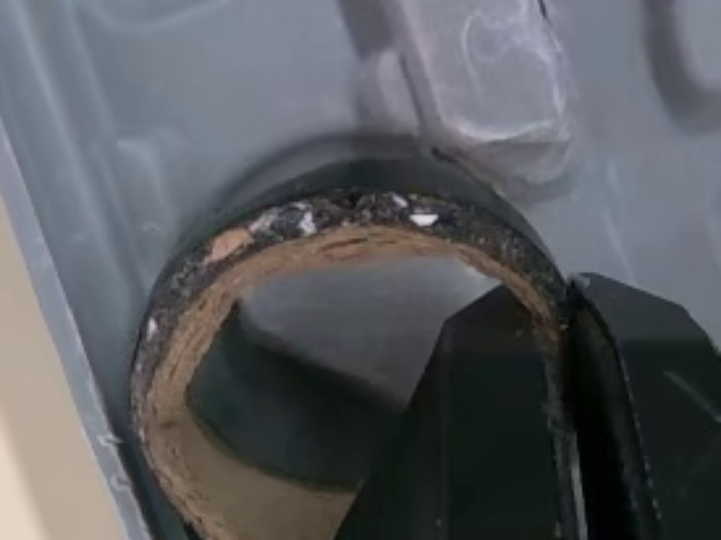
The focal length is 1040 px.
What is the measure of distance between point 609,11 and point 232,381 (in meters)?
0.06

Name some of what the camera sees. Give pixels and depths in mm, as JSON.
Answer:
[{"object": "tape roll", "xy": [179, 347], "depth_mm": 92}]

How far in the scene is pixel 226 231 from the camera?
0.09 meters

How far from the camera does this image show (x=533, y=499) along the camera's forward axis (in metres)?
0.07

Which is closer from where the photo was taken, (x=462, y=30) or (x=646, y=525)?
(x=646, y=525)

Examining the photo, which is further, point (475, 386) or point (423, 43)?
point (423, 43)

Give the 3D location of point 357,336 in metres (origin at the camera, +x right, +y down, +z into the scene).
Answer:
(0.000, 0.007, 0.114)

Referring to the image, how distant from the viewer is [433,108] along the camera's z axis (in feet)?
0.35

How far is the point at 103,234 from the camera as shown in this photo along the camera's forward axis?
0.11 metres

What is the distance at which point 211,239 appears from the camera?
0.296 ft

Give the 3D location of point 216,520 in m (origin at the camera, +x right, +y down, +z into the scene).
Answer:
(-0.014, 0.024, 0.103)

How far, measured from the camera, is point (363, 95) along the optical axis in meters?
0.11

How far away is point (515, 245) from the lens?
0.09 m

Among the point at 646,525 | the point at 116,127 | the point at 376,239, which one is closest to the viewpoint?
the point at 646,525

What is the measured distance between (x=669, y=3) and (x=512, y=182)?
27mm

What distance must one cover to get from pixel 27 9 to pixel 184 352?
39mm

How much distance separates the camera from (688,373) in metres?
0.08
